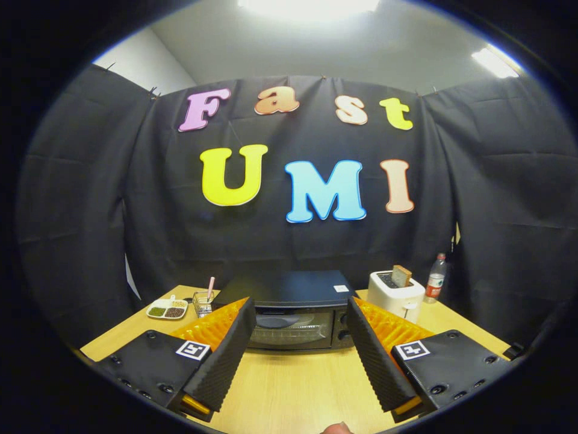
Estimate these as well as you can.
Is it the white pop-up toaster located at <395, 295> or the small divided dish located at <168, 310> that's farther from the camera? -> The small divided dish
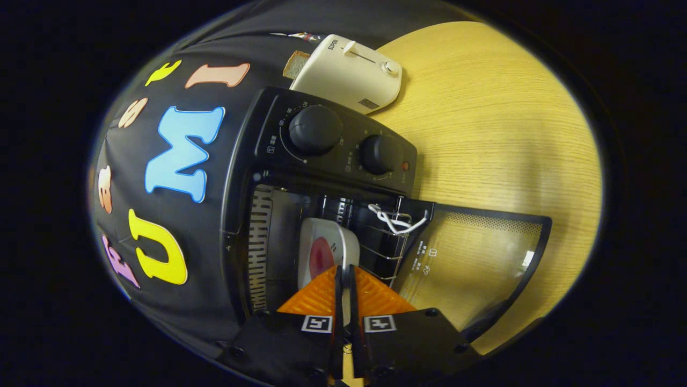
Is it the cream toaster located at <351, 72> or the black toaster oven located at <322, 178> that's farther from the camera? -> The cream toaster
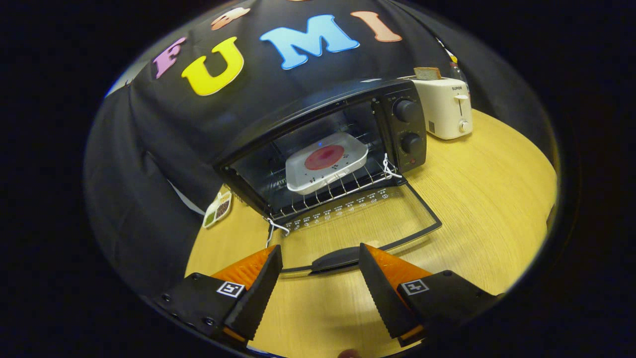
Is it the dark door handle located at <338, 258> or the white toaster located at <444, 107> that's farther from the camera? -> The white toaster
